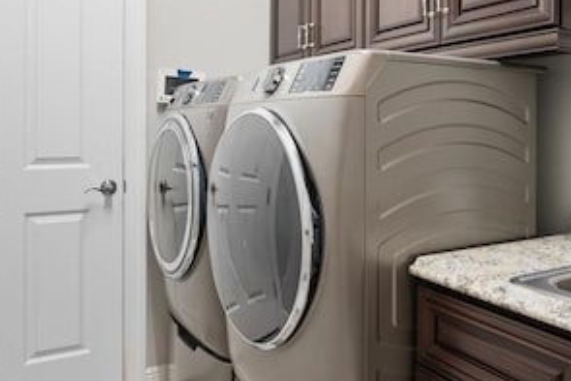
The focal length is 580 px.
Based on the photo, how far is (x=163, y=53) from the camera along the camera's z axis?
258cm

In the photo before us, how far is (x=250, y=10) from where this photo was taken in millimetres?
2723

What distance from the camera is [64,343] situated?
255 centimetres

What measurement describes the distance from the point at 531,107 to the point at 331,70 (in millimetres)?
661

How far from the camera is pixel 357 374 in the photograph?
1.33 metres

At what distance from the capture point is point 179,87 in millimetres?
2522

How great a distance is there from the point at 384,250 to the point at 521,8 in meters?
0.69

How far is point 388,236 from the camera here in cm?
134

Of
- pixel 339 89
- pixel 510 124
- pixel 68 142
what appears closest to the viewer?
pixel 339 89

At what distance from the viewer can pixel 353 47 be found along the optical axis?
2.03 m

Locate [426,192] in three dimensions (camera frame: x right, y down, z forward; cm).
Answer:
(35, 0, 139)

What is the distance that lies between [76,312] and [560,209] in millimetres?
1936

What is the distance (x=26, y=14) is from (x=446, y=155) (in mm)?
1804

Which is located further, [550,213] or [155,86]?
[155,86]

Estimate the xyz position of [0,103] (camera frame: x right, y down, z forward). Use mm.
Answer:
(-1092, -350, 2343)

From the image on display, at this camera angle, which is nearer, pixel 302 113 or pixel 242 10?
pixel 302 113

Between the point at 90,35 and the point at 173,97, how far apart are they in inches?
16.4

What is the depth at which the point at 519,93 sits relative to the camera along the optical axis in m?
1.57

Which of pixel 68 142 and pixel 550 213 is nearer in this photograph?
pixel 550 213

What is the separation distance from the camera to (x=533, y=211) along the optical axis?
63.9 inches

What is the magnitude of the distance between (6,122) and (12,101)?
0.09m

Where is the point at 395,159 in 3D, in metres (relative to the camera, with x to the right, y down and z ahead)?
(0.26, -0.08, 1.33)

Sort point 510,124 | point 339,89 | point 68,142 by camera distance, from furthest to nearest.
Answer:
1. point 68,142
2. point 510,124
3. point 339,89
